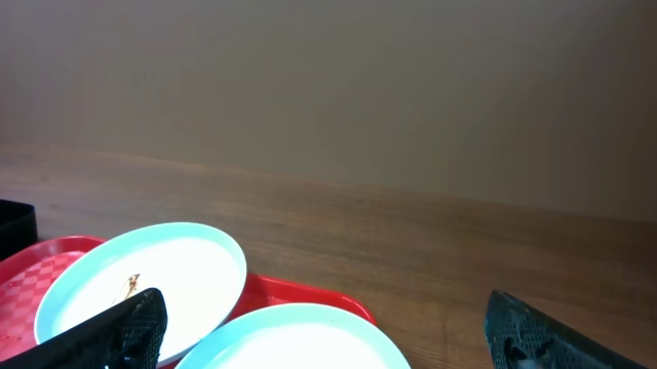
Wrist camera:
* **the red tray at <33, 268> depth (from camera):** 37.4 cm
* **tool tip to the plate at <181, 257>:** 32.9 cm
* **lateral gap from the fingertips to the red tray:** 33.3 cm left
